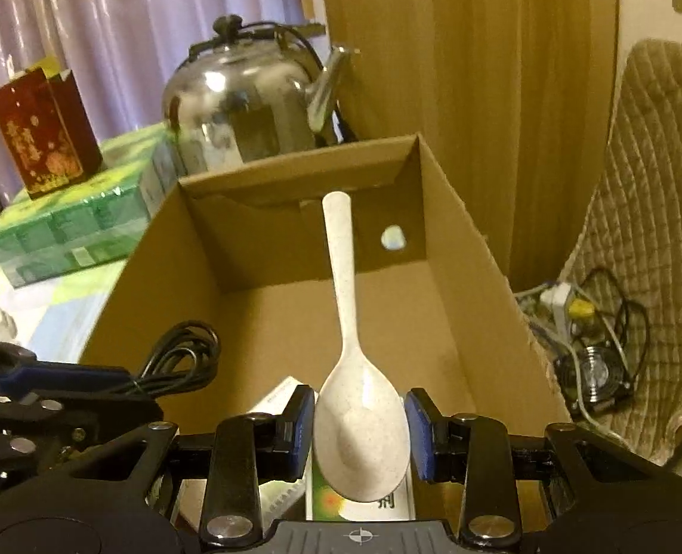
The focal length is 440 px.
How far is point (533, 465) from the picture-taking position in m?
0.083

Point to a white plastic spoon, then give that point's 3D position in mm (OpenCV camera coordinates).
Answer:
(355, 414), at (5, 45, 142)

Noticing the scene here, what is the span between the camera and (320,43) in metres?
0.572

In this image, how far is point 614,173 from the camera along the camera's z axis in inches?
24.23

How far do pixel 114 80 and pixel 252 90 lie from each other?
1140 mm

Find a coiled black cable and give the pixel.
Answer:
(181, 356)

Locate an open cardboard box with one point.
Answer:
(481,296)

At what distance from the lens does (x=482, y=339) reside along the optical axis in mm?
245

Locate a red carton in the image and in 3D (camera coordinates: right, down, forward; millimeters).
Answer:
(45, 141), at (-382, -177, 465)

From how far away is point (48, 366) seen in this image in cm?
13.9

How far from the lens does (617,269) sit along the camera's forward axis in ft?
2.095

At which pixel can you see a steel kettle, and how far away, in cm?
(241,104), 50.1 cm

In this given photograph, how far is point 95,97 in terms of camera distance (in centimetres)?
130.6

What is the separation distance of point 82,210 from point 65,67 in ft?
3.757

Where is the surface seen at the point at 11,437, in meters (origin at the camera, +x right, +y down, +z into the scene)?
(-0.086, 0.040, 0.087)

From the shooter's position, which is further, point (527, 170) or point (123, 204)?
point (527, 170)

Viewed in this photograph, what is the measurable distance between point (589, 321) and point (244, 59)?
0.660 m

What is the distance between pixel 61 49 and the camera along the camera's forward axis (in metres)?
1.150

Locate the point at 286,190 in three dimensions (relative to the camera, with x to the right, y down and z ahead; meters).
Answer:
(-0.046, -0.072, 0.368)

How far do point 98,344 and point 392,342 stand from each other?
0.730ft

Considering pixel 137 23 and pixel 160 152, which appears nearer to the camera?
pixel 160 152

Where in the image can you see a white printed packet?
(274, 397)

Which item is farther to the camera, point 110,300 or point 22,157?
point 22,157
